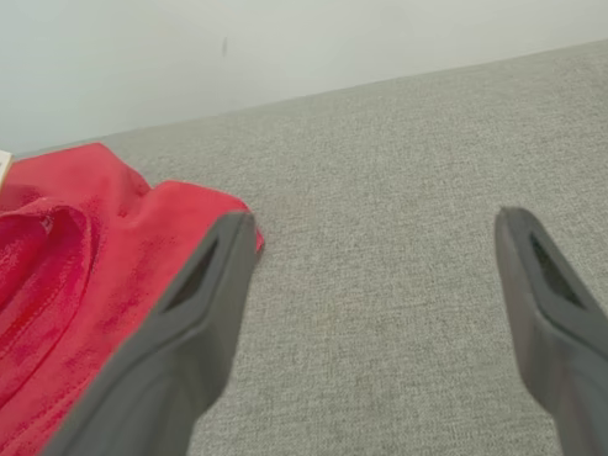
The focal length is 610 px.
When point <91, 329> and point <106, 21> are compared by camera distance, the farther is point <106, 21>.
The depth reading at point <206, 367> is 8.9 cm.
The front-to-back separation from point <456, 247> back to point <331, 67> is 36.6 cm.
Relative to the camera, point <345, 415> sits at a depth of 20.0 cm.
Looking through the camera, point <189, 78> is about 63.6 cm away.
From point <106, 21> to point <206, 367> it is 59.7 cm.
